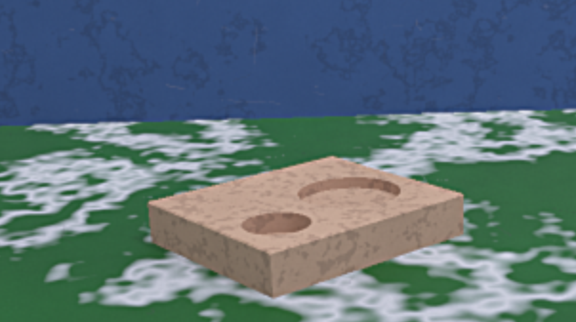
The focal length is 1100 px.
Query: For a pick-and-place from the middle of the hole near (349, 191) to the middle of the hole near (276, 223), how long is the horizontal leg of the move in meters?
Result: 0.03
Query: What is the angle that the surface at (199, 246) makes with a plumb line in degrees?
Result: 0
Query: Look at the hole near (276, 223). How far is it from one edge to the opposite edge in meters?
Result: 0.02
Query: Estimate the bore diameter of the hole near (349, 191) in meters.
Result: 0.03
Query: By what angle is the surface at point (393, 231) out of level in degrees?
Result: 90
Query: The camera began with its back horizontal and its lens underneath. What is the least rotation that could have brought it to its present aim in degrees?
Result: 75
